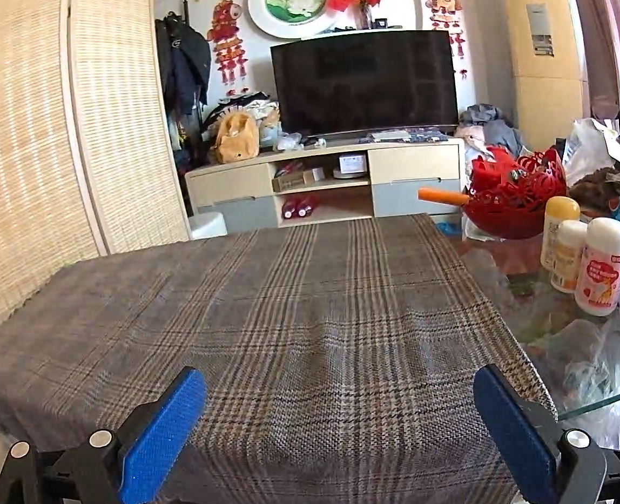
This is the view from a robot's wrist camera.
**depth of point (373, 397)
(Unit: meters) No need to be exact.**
Approximately 0.25 meters.

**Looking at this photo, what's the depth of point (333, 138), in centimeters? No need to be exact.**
Around 191 centimeters.

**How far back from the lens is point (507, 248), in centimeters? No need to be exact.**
Approximately 49 centimeters.

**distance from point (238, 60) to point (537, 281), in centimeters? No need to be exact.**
Roughly 219 centimeters in a straight line.

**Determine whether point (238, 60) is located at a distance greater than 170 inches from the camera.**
No

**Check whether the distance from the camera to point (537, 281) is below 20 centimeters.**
No

